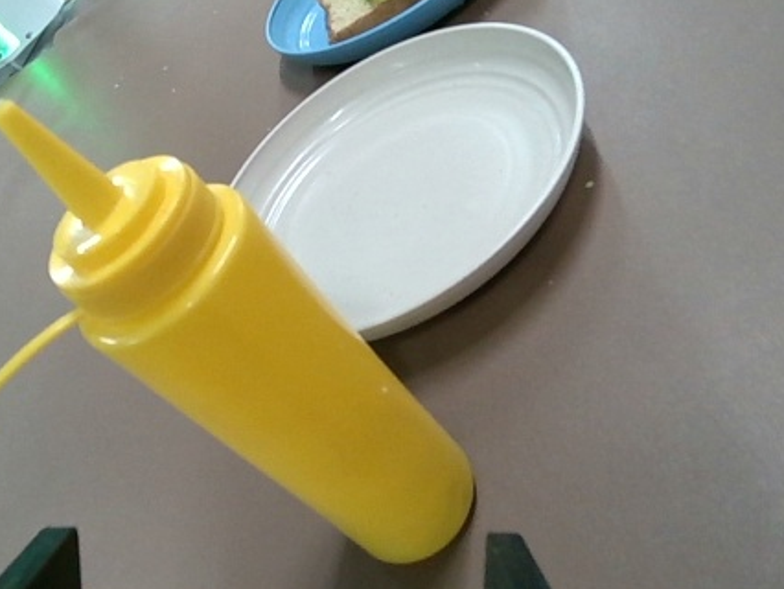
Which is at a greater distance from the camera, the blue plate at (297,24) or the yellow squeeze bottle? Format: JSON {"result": "blue plate"}
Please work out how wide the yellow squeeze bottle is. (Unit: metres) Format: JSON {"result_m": 0.045}
